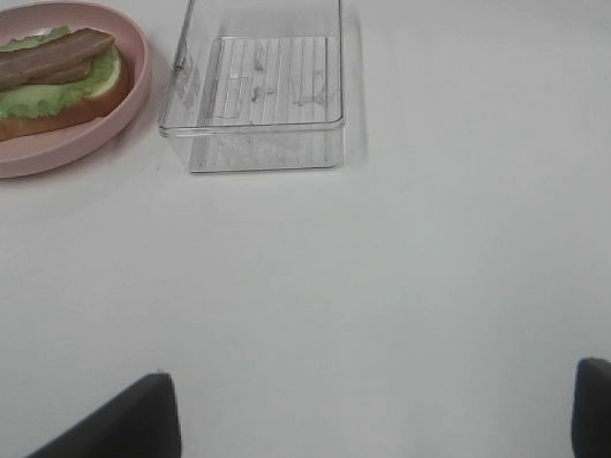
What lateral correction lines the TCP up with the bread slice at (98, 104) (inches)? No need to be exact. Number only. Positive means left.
+8
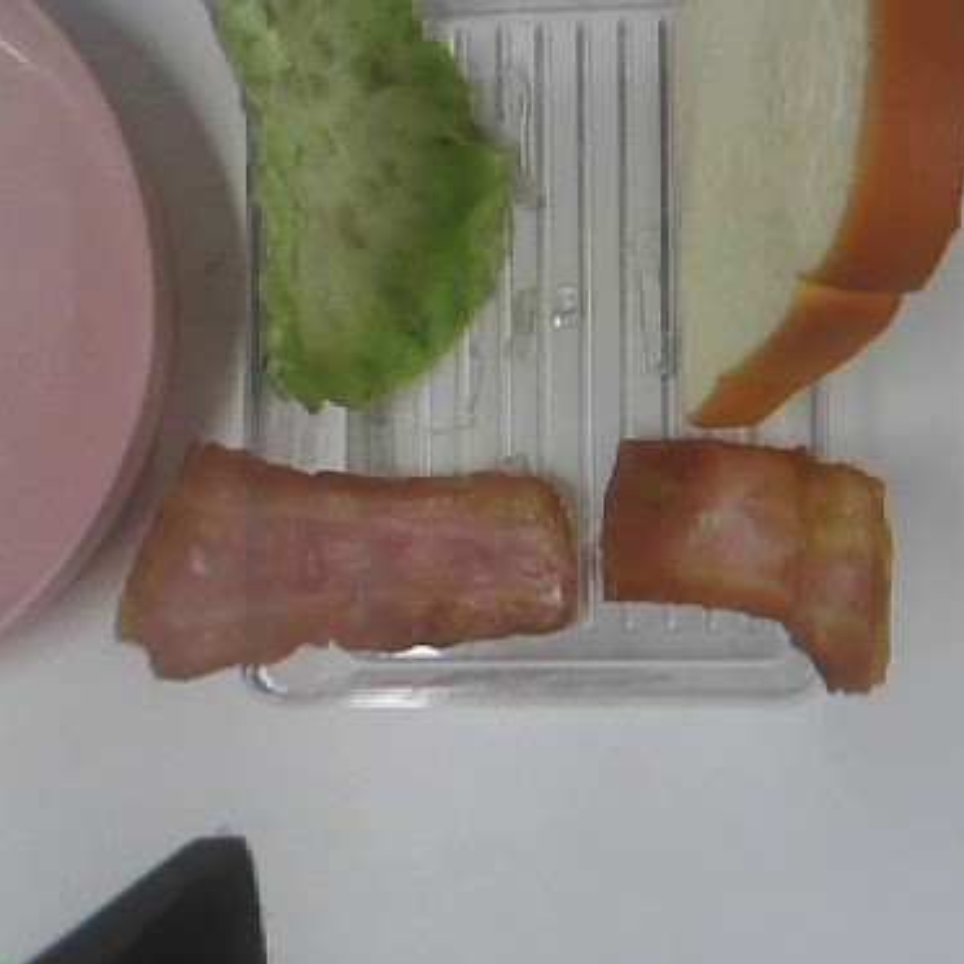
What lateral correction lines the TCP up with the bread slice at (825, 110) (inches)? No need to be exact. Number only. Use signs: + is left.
-1
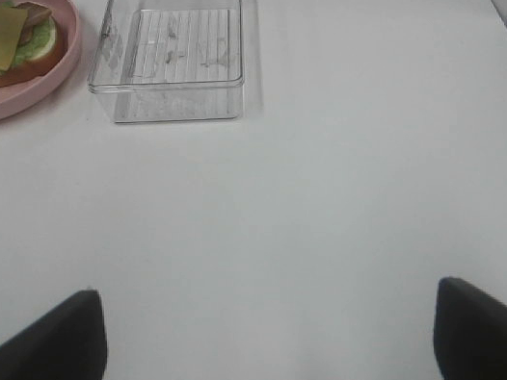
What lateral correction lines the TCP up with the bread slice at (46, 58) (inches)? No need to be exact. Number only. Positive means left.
+8
